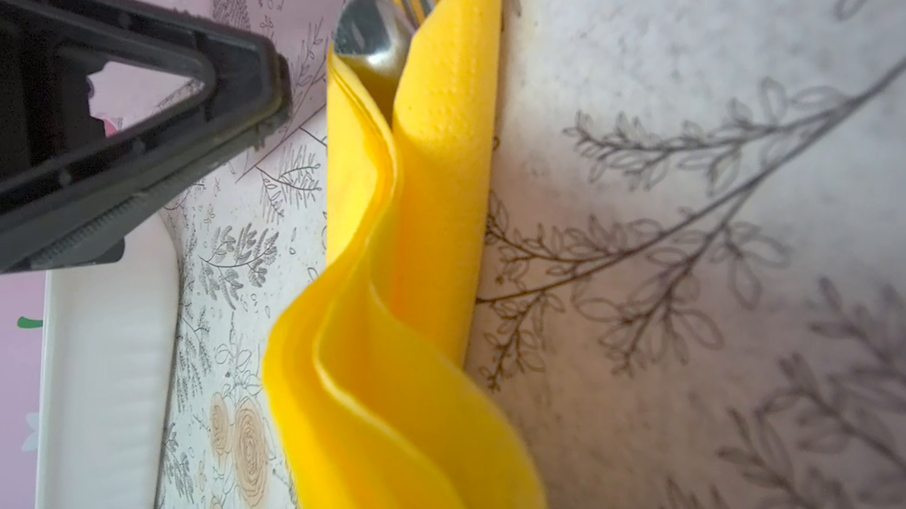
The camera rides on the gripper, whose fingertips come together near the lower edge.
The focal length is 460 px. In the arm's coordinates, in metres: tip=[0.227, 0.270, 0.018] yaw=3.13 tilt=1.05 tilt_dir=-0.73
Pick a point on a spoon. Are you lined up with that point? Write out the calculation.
Spoon: pixel (375, 32)
Spot straight below the gripper: (433, 485)
Error right in the picture ~ 0.005 m, after correcting for the viewing angle (in raw pixels, the point is left of the landing spot)
Error up in the picture ~ 0.089 m
Picture right, in the arm's axes = (cos(yaw), sin(yaw)) = (cos(3.13), sin(3.13)) = (-1.000, 0.012)
Picture up, in the arm's axes = (-sin(yaw), cos(yaw)) = (-0.012, -1.000)
Move = error right * picture right + error up * picture up = 0.005 * (-1.000, 0.012) + 0.089 * (-0.012, -1.000) = (-0.006, -0.089) m
New position = tip + move = (0.227, 0.270) + (-0.006, -0.089) = (0.221, 0.181) m
Length of the move = sqrt((-0.006)**2 + (-0.089)**2) = 0.089 m
Lined up (within 0.02 m)? 0.089 >= 0.02, so no
